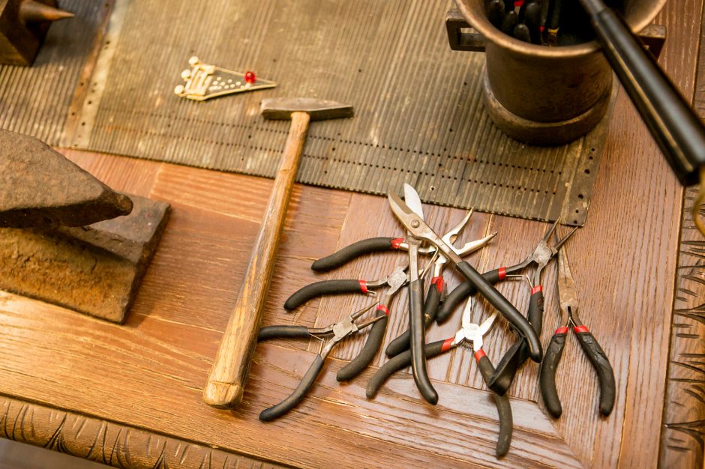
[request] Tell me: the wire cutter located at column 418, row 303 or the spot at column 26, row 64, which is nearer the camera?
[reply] The wire cutter located at column 418, row 303 is nearer.
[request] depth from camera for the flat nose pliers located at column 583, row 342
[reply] The flat nose pliers located at column 583, row 342 sits about 72.9 cm away.
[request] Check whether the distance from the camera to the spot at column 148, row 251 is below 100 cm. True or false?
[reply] True
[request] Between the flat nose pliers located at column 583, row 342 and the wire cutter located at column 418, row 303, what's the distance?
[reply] The distance is about 13.2 cm.
